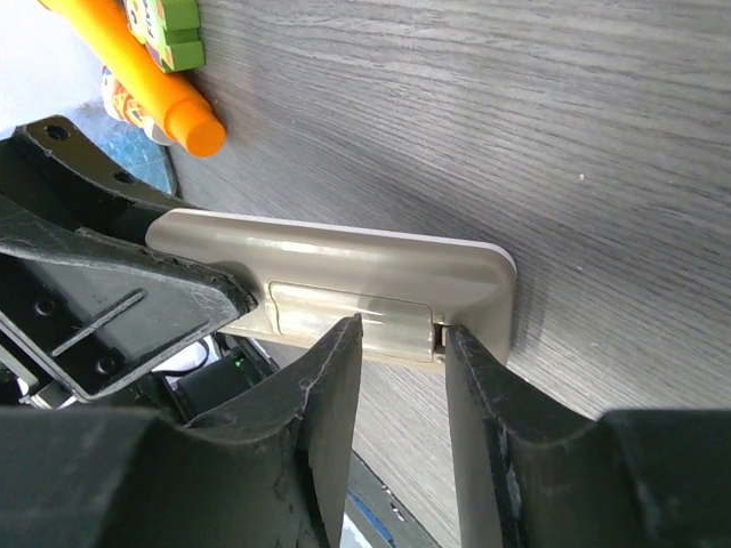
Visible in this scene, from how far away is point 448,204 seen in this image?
0.540 feet

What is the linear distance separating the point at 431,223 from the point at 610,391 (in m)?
0.081

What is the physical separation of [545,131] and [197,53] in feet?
0.749

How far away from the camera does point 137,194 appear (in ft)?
0.677

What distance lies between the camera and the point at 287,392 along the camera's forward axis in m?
0.091

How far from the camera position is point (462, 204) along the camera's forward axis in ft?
0.522

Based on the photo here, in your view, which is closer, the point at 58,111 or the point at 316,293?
the point at 316,293

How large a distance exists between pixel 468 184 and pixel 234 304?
0.278 ft

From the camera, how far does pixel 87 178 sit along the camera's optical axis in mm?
206

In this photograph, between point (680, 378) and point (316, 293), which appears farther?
point (316, 293)

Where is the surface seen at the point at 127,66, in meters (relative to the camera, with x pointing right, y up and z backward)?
(-0.144, 0.126, -0.312)

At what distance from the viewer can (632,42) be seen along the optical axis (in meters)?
0.097

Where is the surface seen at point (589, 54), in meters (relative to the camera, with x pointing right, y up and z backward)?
(0.050, 0.049, -0.105)

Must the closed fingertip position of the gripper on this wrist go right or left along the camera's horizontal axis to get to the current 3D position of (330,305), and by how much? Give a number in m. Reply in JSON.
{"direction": "left", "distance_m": 0.022}

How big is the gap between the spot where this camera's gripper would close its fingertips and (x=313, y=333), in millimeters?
35

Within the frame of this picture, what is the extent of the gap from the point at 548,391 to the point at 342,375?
0.274 ft

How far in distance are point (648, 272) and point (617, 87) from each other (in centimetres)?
4.4

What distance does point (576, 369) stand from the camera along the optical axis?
0.477ft

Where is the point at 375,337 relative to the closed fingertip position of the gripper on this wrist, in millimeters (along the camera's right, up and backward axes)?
(-8, -3, -9)

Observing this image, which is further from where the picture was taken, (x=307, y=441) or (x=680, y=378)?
(x=680, y=378)

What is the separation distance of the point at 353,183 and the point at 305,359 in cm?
11.4

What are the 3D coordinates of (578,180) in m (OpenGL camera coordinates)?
(0.054, 0.023, -0.120)

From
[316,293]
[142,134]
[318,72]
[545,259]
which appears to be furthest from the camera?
[142,134]

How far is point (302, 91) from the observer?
0.700 ft

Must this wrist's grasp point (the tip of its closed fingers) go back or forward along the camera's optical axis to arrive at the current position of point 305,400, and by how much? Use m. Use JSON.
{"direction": "back", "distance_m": 0.063}

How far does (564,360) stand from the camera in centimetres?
14.8

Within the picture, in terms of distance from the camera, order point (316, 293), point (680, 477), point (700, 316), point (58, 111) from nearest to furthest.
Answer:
point (680, 477)
point (700, 316)
point (316, 293)
point (58, 111)
